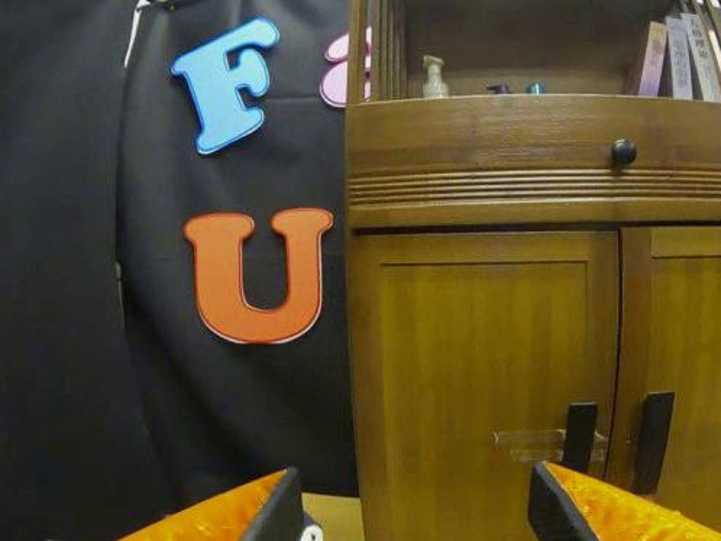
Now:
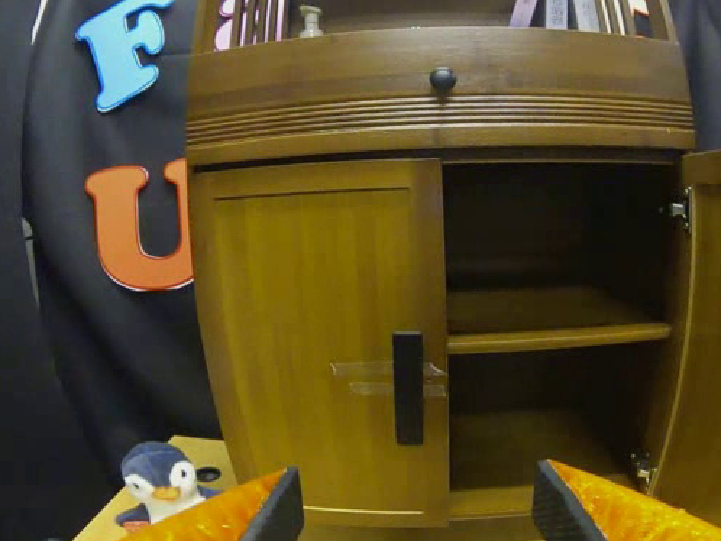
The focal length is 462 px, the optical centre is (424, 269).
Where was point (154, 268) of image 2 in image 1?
[257, 320]
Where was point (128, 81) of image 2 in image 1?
[231, 123]
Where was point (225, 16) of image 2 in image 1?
[339, 61]
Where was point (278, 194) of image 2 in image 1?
[453, 262]
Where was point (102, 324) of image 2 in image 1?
[194, 373]
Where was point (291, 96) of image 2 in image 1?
[468, 160]
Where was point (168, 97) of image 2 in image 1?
[276, 144]
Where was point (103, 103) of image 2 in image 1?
[204, 144]
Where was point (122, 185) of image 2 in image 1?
[225, 233]
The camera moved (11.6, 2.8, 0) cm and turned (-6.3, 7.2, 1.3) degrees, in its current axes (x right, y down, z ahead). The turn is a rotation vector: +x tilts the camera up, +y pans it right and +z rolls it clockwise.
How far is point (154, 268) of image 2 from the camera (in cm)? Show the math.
Match in image 1: (257, 320)
Lens distortion: too large to triangulate
Estimated depth ≈ 82.8 cm
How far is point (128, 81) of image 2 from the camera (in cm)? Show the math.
Match in image 1: (231, 123)
Lens distortion: too large to triangulate
Estimated depth ≈ 76.6 cm
